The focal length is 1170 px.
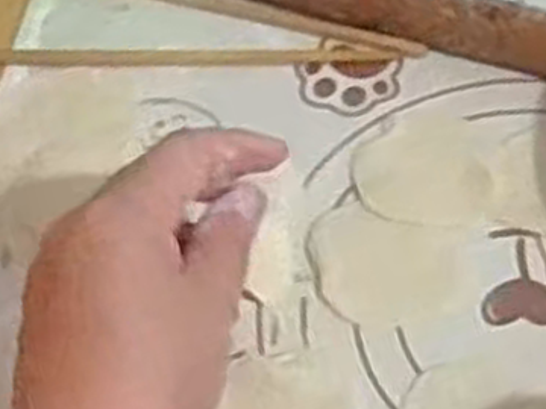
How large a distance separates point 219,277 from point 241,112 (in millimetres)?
196

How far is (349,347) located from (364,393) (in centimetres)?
2.1

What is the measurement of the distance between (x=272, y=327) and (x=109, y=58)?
17.3 cm

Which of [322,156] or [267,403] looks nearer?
[267,403]

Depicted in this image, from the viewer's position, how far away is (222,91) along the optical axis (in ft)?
1.848

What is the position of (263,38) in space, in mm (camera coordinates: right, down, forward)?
(-5, -82, 579)

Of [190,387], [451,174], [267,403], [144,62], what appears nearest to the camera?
[190,387]

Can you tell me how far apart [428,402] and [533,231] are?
9.1 cm

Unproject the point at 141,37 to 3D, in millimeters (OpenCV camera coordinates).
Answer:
(-65, -83, 587)

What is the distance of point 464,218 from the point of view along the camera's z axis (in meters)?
0.510

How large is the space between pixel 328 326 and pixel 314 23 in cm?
16.4

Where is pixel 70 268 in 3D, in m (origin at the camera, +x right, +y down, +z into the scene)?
(-0.059, 0.019, 0.352)

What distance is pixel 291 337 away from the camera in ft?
1.595

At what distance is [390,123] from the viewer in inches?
21.30

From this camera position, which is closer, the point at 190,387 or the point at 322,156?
the point at 190,387

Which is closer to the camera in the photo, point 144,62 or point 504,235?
point 504,235

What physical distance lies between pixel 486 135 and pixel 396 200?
0.053m

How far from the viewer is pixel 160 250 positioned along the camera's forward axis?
0.355m

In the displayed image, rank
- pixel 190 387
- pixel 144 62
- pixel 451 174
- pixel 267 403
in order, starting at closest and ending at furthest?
pixel 190 387, pixel 267 403, pixel 451 174, pixel 144 62

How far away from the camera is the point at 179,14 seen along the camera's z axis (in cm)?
59.3

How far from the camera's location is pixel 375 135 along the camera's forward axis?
0.537 meters

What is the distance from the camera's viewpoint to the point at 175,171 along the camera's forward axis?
0.367 meters

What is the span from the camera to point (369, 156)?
531 millimetres
